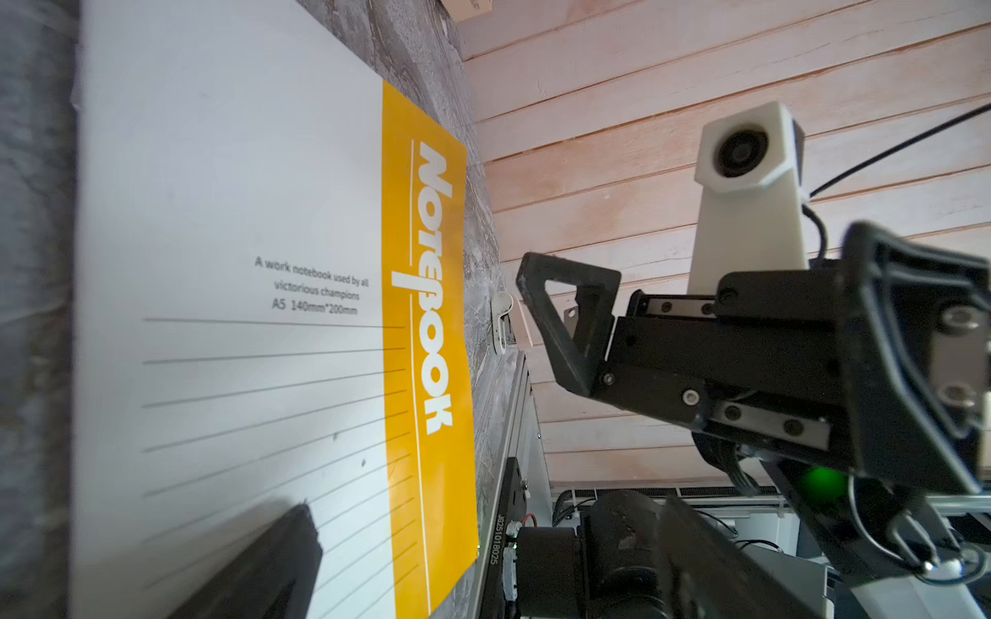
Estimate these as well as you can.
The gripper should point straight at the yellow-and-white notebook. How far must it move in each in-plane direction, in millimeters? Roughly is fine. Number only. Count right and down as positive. (-61, -27)
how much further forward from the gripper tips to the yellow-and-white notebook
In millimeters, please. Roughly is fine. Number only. 19
